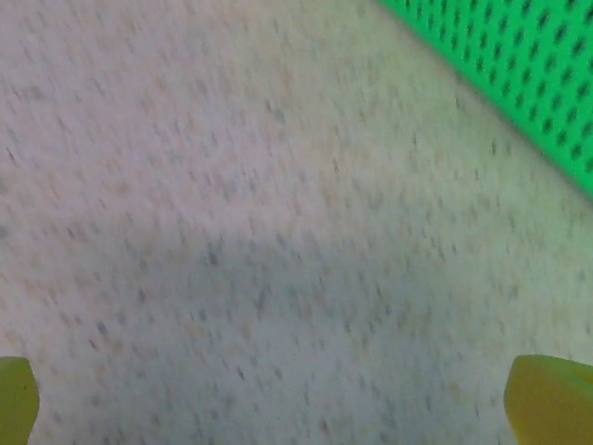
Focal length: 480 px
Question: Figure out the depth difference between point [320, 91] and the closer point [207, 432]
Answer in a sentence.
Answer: Relative to point [207, 432], point [320, 91] is further back by 63 millimeters.

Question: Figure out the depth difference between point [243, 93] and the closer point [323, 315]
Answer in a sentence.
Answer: Relative to point [323, 315], point [243, 93] is further back by 34 millimeters.

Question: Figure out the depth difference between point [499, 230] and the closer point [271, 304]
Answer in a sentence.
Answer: Relative to point [271, 304], point [499, 230] is further back by 29 millimeters.

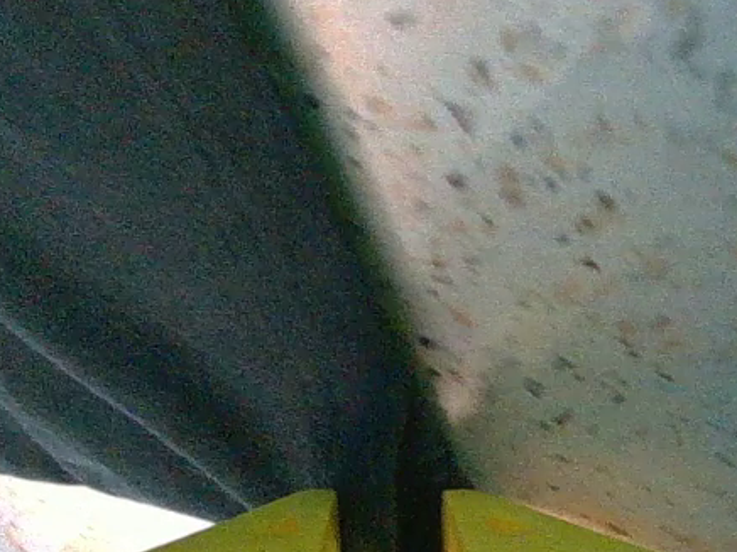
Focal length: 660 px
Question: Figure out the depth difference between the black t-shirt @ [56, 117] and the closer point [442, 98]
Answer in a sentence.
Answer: Relative to point [442, 98], the black t-shirt @ [56, 117] is further back by 33 millimeters.

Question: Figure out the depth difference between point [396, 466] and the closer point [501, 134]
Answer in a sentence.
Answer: Relative to point [501, 134], point [396, 466] is further back by 31 millimeters.

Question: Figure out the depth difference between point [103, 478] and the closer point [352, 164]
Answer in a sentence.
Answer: Relative to point [352, 164], point [103, 478] is further back by 106 millimeters.

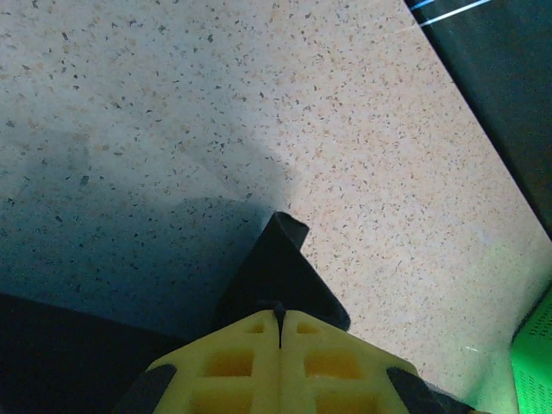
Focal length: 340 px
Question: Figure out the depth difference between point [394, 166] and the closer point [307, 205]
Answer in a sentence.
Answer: Relative to point [307, 205], point [394, 166] is further back by 46 millimeters.

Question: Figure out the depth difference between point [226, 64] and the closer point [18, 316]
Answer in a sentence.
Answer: Relative to point [18, 316], point [226, 64] is further back by 38 millimeters.

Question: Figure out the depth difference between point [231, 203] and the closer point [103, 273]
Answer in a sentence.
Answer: Relative to point [103, 273], point [231, 203] is further back by 35 millimeters.

